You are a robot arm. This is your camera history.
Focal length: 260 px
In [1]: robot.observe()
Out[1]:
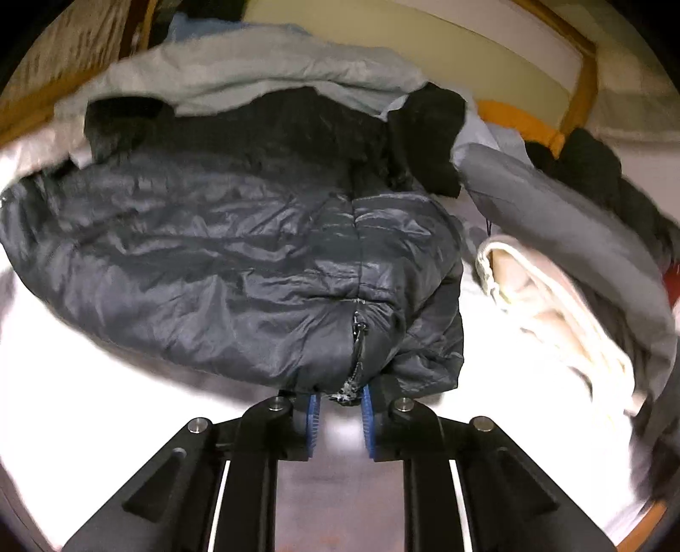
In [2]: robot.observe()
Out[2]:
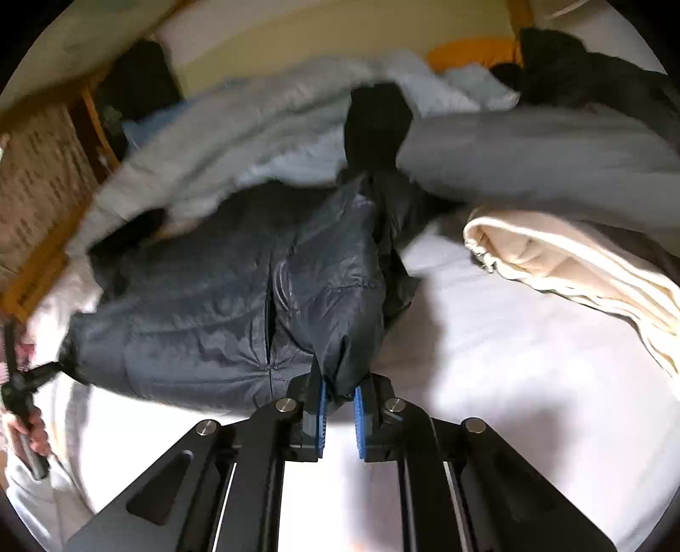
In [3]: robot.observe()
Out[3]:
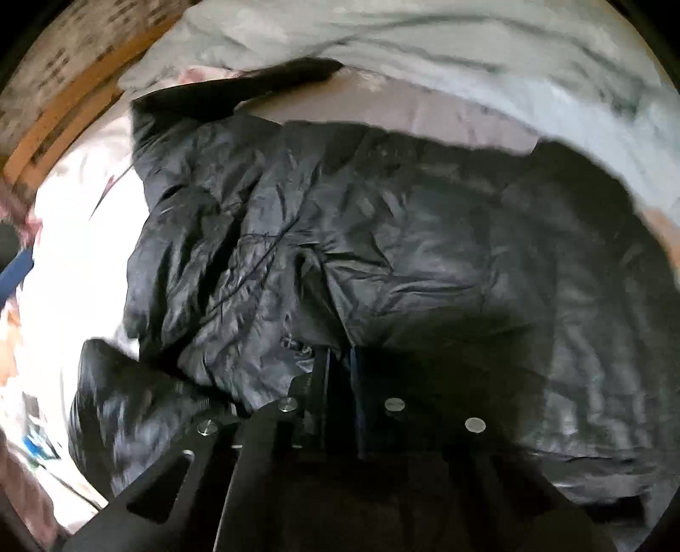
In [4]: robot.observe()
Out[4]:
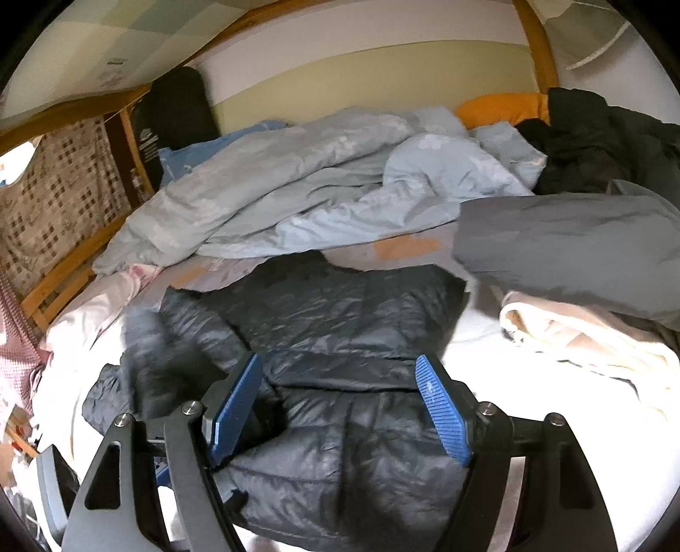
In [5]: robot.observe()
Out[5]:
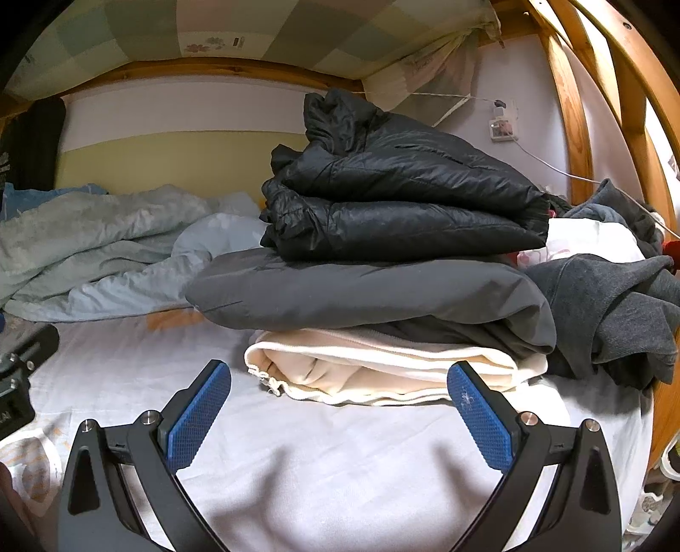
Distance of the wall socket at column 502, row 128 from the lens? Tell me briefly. 60.4 centimetres from the camera.
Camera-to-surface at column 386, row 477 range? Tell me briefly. Roughly 15.7 centimetres from the viewpoint.
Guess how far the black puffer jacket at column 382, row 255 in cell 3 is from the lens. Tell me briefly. Depth: 13.3 centimetres.
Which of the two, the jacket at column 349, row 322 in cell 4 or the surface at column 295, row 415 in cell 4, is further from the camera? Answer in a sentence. The jacket at column 349, row 322 in cell 4, it's more distant.
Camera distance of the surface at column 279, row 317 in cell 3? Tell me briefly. Maybe 12.7 centimetres.
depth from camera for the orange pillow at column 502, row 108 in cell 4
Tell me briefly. 59.7 centimetres from the camera.
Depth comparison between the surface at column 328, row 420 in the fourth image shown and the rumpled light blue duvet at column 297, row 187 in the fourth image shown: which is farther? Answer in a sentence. The rumpled light blue duvet at column 297, row 187 in the fourth image shown is the more distant one.
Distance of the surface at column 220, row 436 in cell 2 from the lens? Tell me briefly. 6.5 centimetres from the camera.
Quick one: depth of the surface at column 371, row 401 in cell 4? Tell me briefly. Depth: 17.6 centimetres.
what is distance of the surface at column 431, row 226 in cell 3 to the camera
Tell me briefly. It's roughly 13.8 centimetres from the lens.
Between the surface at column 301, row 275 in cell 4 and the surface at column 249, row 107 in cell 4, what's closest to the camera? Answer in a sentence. The surface at column 301, row 275 in cell 4 is the nearer one.
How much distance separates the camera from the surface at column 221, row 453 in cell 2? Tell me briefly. Its depth is about 6.1 centimetres.
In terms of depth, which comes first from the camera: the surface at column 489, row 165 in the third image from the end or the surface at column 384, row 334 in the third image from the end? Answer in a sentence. The surface at column 384, row 334 in the third image from the end sits closer.
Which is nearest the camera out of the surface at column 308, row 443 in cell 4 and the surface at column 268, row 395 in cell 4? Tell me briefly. The surface at column 308, row 443 in cell 4 is closest.
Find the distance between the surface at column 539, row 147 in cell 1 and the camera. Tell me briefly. About 56.5 centimetres.
